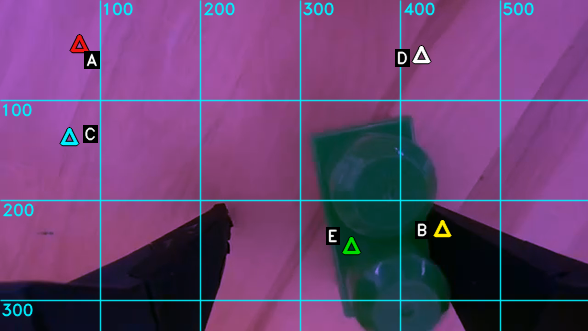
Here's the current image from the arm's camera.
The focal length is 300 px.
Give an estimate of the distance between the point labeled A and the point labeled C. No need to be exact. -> 0.03 metres
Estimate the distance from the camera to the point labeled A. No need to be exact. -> 0.10 metres
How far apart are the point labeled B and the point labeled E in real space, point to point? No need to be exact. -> 0.03 metres
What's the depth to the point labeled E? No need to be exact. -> 0.09 metres
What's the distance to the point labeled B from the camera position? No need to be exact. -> 0.09 metres
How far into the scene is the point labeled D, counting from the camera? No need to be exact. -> 0.10 metres
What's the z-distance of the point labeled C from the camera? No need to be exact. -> 0.11 metres
